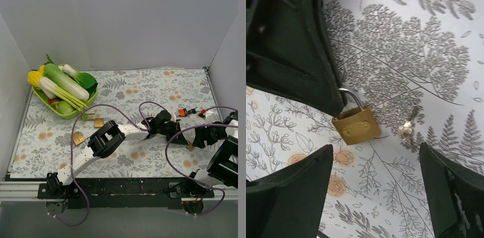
Distance from the jaw tips to the key located at x=408, y=127 along the approach axis? I need it in mm.
33 mm

Verify: TCP axis passes within 50 mm of the key located at x=408, y=127. Reply YES or NO.
YES

